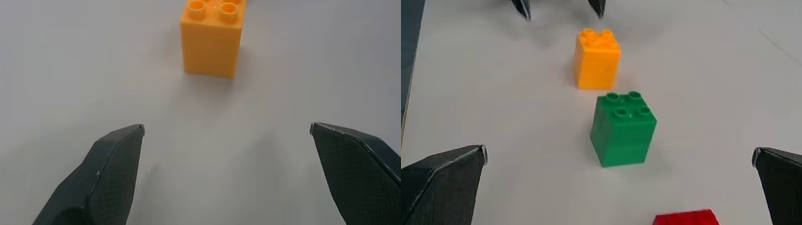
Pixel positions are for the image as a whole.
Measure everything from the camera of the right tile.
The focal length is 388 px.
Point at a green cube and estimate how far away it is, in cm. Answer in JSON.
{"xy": [622, 126], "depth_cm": 23.2}
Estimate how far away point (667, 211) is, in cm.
23.2
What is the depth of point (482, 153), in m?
0.098
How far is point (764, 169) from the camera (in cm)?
9.8
